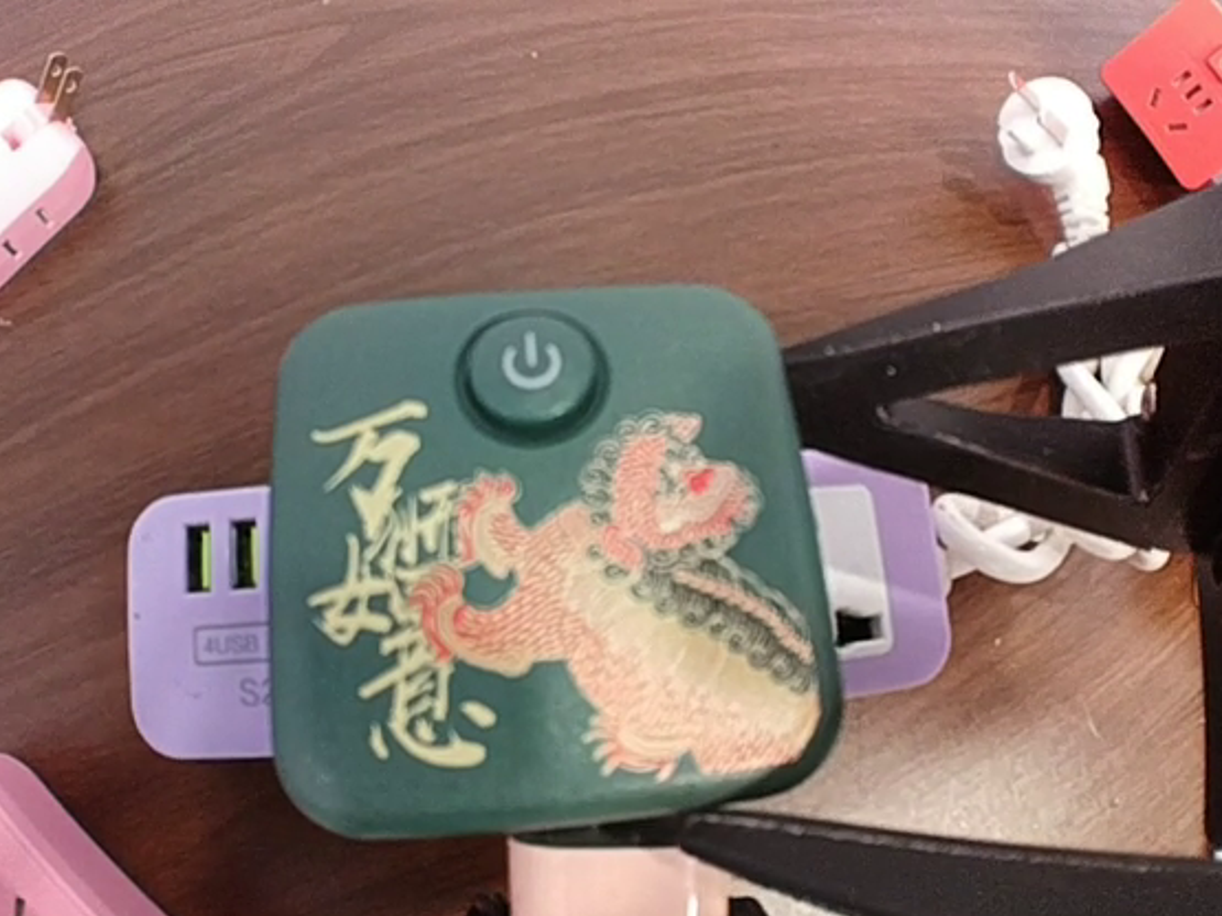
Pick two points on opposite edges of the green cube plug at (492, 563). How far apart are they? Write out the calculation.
Physical size: about 5.2 cm
Edges: (271, 579), (816, 541)
Size in the image = sqrt((816 - 271)^2 + (579 - 541)^2) = 546 px
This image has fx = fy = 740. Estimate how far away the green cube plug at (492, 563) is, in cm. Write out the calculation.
Distance from the camera = focal length * physical size / size in the image = 740 * 5.2 / 546 = 7.0 cm
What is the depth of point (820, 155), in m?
0.192
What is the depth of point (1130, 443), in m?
0.096
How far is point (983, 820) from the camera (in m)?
0.165
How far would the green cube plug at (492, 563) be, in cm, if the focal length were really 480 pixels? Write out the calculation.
Distance from the camera = focal length * physical size / size in the image = 480 * 5.2 / 546 = 4.6 cm
